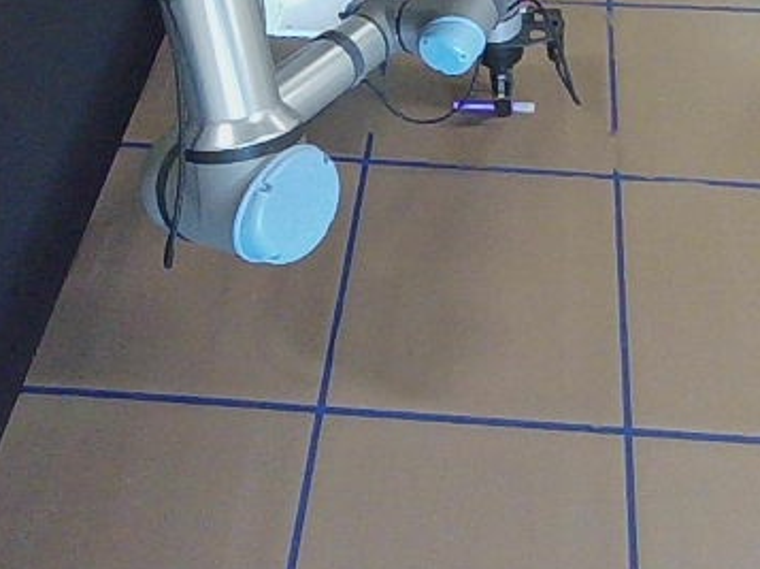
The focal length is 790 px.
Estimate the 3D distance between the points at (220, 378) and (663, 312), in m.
0.612
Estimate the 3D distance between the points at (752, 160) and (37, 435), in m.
1.097
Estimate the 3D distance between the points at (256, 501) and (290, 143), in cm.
49.2
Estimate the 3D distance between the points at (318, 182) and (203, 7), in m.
0.188
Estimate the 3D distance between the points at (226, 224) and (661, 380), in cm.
61.8
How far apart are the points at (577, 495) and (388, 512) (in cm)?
23.2
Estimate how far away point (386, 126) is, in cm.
129.9
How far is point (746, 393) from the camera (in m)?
1.038
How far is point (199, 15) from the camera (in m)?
0.665
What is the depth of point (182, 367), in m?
1.057
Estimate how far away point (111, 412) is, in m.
1.025
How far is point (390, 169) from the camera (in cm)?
124.7
